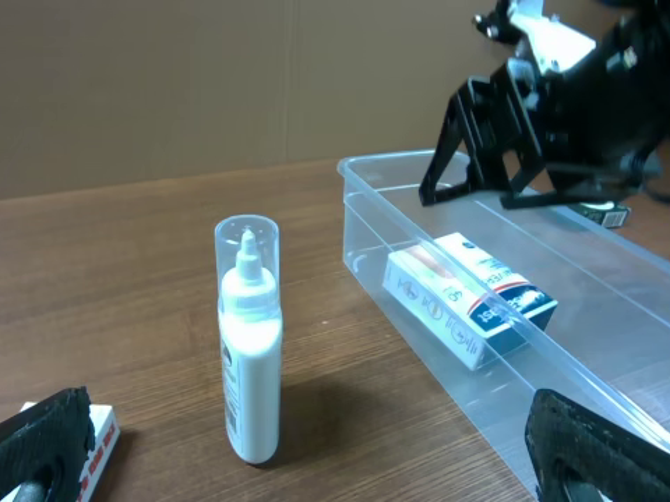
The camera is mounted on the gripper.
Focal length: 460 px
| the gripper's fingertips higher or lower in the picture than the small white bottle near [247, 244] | Lower |
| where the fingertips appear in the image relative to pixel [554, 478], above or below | Above |
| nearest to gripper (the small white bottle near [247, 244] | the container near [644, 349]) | The small white bottle |
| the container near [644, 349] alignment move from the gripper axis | Right 23.1 cm and down 12.5 cm |
